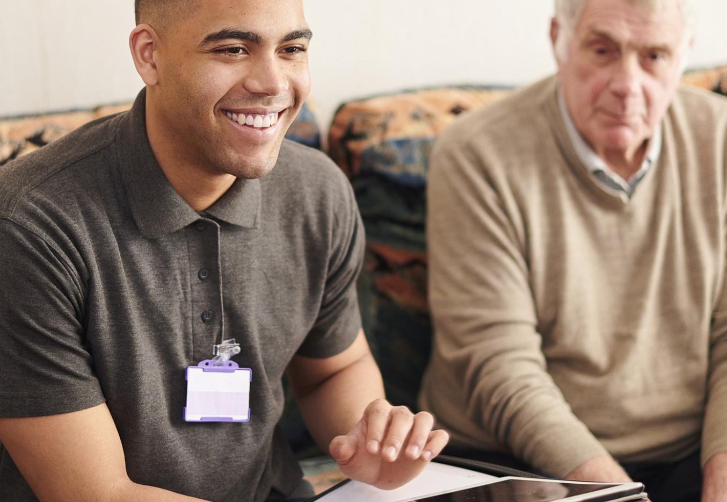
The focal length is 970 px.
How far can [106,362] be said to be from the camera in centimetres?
128

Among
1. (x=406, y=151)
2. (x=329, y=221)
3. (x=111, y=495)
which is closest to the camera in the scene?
(x=111, y=495)

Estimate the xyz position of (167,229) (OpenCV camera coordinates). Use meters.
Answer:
(-0.27, -0.03, 1.33)

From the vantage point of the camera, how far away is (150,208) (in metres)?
1.32

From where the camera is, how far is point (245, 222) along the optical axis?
141cm

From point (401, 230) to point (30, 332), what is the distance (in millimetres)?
999

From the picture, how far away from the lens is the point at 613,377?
182 cm

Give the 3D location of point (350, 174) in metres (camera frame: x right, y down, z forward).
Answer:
(-0.03, -0.16, 2.09)

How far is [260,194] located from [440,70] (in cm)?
109

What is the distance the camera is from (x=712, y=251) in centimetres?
187

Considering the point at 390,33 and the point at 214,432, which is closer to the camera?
the point at 214,432

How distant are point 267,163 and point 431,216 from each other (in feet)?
2.05

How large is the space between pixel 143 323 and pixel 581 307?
0.88m

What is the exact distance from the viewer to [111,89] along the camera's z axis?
2184mm

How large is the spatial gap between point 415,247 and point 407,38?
0.60 metres

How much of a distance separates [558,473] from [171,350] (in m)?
0.70

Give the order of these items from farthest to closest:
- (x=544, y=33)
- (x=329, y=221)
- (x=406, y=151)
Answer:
1. (x=544, y=33)
2. (x=406, y=151)
3. (x=329, y=221)

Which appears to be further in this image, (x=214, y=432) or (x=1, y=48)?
(x=1, y=48)

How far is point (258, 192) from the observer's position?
4.74ft

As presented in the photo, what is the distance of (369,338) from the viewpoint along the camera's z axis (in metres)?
2.08

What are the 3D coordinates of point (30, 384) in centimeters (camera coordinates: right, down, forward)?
(-41, 16, 120)

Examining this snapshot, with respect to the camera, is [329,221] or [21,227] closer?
[21,227]

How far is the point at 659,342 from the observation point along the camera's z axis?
6.11 ft
